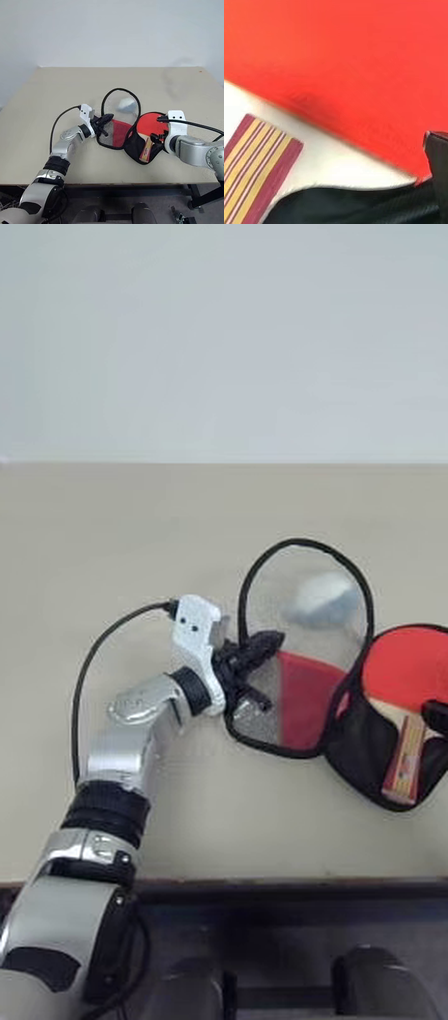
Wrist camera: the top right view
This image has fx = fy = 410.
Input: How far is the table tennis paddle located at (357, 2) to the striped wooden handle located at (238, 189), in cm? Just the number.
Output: 9.0
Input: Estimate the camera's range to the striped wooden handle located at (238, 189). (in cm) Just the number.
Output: 15.5
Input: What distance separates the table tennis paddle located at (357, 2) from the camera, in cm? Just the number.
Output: 17.2
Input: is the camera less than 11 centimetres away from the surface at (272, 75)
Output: nope
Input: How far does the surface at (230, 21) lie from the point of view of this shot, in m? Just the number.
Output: 0.171
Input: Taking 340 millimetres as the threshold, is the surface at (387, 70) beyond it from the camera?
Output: nope
